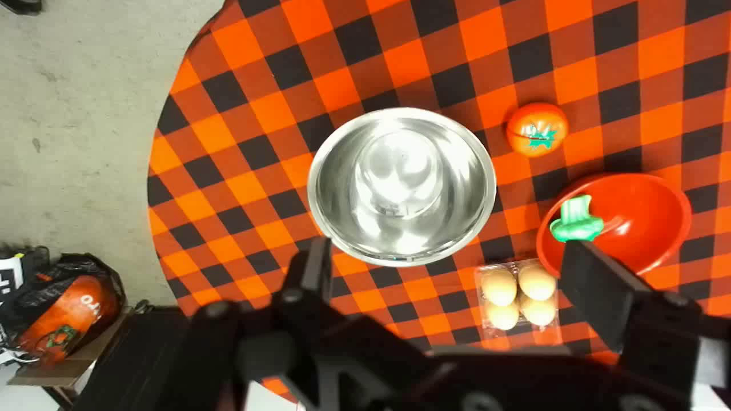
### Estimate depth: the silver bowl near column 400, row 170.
Roughly 51.3 cm.

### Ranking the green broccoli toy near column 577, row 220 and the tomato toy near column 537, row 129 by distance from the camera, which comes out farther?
I'd go with the green broccoli toy.

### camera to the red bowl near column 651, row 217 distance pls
Roughly 51.1 cm.

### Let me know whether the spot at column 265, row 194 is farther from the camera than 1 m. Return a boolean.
false

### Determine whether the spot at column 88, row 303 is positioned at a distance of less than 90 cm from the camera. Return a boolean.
false

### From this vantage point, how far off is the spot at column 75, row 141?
Approximately 145.1 cm.

